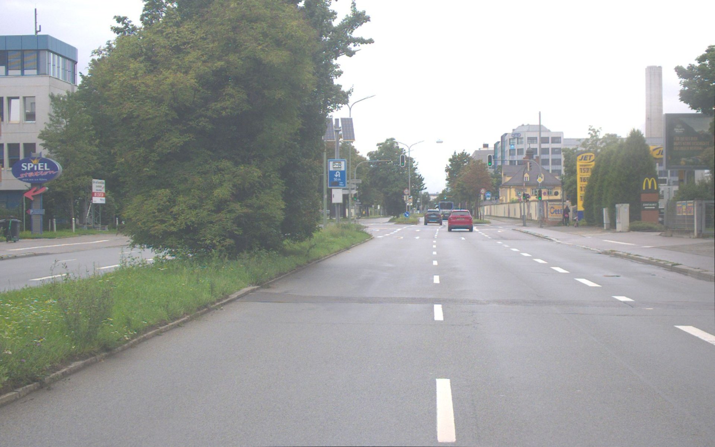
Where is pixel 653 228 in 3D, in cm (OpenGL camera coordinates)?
(1710, -57, -7311)

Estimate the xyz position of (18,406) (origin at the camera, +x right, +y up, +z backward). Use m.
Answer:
(-2.52, -1.39, -9.53)

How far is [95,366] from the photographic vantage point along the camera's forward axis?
11705 millimetres

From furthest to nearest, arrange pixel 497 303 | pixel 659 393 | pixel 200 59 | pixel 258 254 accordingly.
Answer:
pixel 200 59 → pixel 258 254 → pixel 497 303 → pixel 659 393

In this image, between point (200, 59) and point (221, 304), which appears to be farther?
point (200, 59)

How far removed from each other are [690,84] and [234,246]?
26.6 meters

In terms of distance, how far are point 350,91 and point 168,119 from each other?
8016 mm

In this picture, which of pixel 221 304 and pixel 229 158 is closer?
pixel 221 304

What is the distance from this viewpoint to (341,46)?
2899 cm

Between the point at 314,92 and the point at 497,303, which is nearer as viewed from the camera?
the point at 497,303

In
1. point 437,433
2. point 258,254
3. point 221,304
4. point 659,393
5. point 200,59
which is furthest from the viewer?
point 200,59

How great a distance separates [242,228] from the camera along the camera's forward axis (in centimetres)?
2480

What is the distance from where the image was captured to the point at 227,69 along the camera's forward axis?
25141mm

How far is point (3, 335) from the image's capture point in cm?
1066

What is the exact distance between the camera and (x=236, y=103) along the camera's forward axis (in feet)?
85.6

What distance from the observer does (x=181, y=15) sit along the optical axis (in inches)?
1077

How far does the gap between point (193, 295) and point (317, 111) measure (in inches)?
584

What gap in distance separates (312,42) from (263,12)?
119 cm

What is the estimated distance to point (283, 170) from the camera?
87.7ft

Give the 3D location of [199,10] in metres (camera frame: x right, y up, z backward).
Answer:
(-3.43, 4.55, -28.13)

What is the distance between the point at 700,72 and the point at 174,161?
86.9 feet

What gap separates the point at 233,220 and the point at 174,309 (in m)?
9.06

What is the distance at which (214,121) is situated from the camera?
2855cm
